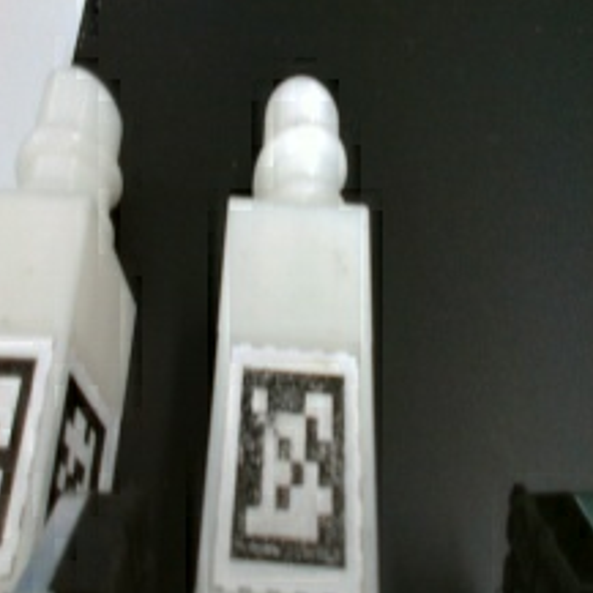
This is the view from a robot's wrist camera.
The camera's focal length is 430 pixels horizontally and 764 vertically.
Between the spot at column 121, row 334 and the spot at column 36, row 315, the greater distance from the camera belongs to the spot at column 121, row 334.
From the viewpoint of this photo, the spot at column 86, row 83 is 109 millimetres away.
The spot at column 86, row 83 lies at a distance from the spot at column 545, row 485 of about 127 millimetres.
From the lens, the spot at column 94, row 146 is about 106 millimetres away.
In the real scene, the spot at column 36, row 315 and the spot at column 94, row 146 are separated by 31 millimetres, point to point.
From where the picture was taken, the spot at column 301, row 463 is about 77 millimetres away.
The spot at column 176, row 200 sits 129 millimetres from the camera.
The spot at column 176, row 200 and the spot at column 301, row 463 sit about 72 millimetres from each other.
